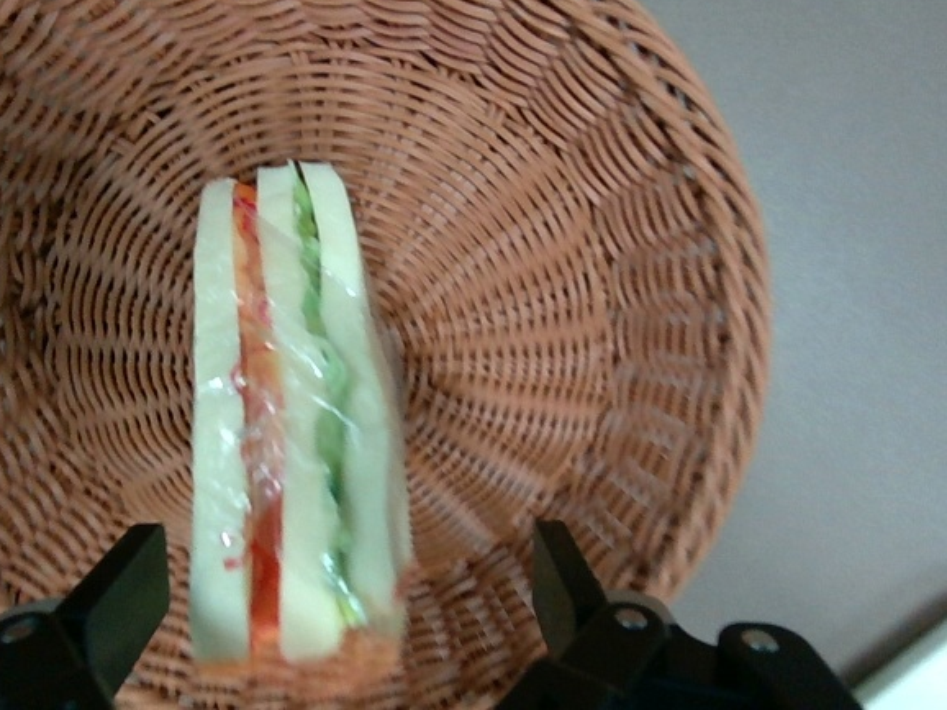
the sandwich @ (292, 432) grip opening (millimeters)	53
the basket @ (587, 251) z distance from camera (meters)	0.23
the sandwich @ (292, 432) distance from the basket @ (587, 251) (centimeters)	13
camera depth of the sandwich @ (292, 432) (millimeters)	153
